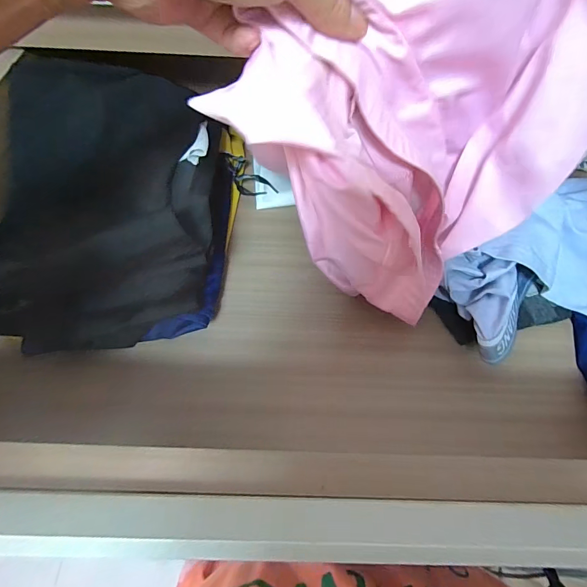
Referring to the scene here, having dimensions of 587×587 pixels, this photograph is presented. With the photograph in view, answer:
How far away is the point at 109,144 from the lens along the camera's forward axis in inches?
12.55

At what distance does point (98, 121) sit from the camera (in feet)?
1.062

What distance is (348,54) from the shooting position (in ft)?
0.517

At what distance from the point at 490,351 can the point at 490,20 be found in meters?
0.230

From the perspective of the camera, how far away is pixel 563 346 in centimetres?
32.3

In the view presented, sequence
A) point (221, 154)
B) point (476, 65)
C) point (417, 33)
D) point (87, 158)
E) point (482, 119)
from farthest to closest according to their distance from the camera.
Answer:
1. point (221, 154)
2. point (87, 158)
3. point (482, 119)
4. point (476, 65)
5. point (417, 33)

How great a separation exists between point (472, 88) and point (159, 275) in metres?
0.264

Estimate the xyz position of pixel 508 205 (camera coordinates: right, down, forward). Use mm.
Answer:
(164, -69, 247)

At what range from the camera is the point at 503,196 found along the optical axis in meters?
0.248

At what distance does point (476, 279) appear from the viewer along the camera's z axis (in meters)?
0.288

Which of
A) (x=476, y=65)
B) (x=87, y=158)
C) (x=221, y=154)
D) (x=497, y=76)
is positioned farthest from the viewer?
(x=221, y=154)

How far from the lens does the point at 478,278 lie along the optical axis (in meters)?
0.287

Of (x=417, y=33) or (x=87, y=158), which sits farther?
(x=87, y=158)

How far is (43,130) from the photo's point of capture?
31.2 centimetres

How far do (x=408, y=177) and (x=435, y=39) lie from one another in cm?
8.3

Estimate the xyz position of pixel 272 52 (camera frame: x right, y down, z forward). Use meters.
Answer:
(-0.009, -0.106, 0.142)

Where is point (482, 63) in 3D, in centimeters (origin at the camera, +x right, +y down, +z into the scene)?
(12.1, -14.8, 19.6)

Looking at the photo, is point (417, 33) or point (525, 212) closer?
point (417, 33)

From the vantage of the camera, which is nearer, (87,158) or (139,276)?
(139,276)

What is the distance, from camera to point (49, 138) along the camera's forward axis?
12.22 inches

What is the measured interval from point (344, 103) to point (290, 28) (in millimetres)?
48

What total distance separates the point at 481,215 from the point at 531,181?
0.142 feet

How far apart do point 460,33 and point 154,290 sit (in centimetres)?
26.9
